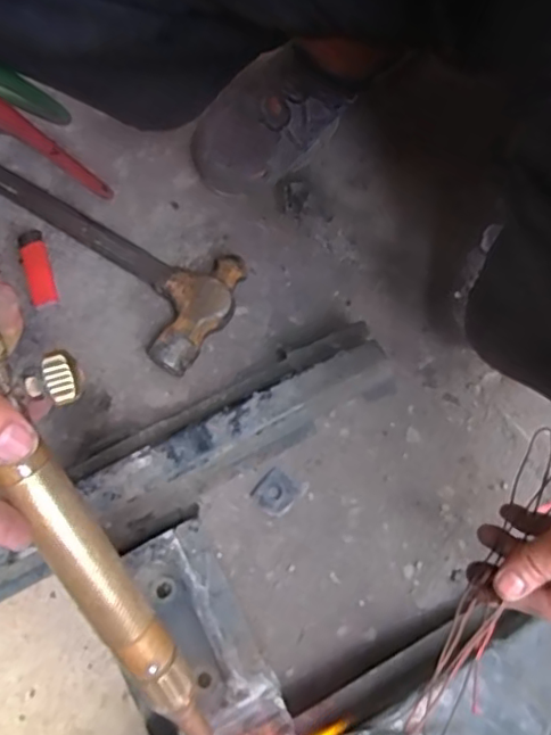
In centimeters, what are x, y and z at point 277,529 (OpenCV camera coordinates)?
(0.3, 13.9, 56.7)

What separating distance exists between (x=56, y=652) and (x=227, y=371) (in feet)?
0.89

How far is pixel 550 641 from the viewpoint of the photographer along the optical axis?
46.4 centimetres

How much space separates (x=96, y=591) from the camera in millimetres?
316

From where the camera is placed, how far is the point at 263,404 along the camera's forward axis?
1.706 ft

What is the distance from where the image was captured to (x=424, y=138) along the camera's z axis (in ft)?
1.91

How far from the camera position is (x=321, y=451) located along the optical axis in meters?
0.57

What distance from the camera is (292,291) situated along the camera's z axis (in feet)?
2.01

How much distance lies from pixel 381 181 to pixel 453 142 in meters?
0.07

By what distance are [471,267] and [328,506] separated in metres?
0.24

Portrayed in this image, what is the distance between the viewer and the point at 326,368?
0.52 metres

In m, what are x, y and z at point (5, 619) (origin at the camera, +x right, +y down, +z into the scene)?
(-0.226, 0.211, 0.579)

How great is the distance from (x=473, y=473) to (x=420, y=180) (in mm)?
272

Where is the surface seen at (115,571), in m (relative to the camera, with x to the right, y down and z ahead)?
(-0.075, 0.097, 0.321)

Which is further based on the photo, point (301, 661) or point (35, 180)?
point (35, 180)

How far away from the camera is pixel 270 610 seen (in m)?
0.55

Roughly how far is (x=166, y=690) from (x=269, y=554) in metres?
0.22

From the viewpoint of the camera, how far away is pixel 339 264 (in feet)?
1.99

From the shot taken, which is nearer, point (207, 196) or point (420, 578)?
point (420, 578)

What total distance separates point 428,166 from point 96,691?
1.757 ft
